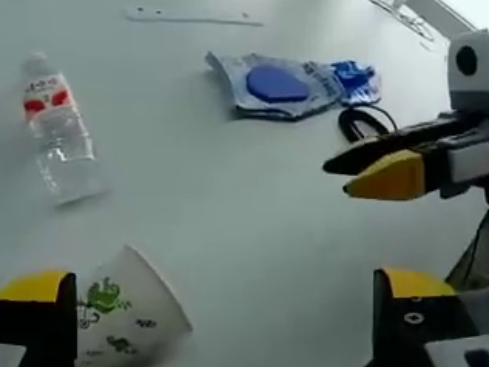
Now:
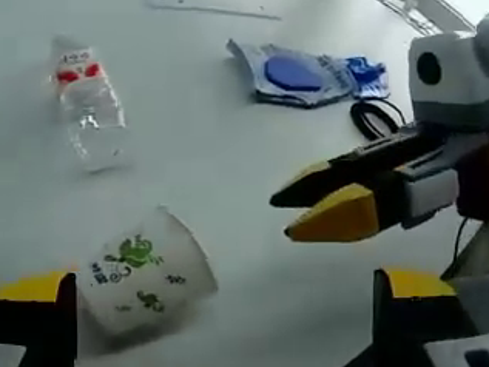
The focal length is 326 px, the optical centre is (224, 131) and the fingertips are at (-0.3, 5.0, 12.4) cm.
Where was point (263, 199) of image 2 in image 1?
[243, 221]
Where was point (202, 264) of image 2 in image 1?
[173, 306]
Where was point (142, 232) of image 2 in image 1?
[110, 275]
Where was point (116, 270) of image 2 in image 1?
[84, 316]
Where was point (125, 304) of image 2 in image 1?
[96, 349]
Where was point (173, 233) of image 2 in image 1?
[141, 276]
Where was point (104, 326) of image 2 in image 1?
out of view
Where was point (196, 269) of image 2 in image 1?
[167, 311]
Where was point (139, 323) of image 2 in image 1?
[112, 366]
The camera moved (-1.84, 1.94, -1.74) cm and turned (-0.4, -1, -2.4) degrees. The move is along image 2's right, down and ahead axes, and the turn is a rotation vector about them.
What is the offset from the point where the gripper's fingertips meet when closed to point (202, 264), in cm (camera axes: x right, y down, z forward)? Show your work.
Match in image 1: (173, 306)
Lens distortion: too large to triangulate
Estimated depth ≈ 19.4 cm
Right of the camera ≈ -1.4 cm
Down from the camera ≈ 8.4 cm
Offset = (right, down, depth) − fingertips = (-1.4, 8.4, 19.4) − (-0.3, 5.0, 12.4) = (-1.1, 3.4, 7.0) cm
Between the fingers? no
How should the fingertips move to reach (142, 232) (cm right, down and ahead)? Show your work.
Match in image 1: (110, 275)
Lens distortion: too large to triangulate
Estimated depth ≈ 19.8 cm
Right of the camera ≈ -5.3 cm
Down from the camera ≈ 6.5 cm
Offset = (right, down, depth) − fingertips = (-5.3, 6.5, 19.8) − (-0.3, 5.0, 12.4) = (-5.0, 1.5, 7.4) cm
Between the fingers? no
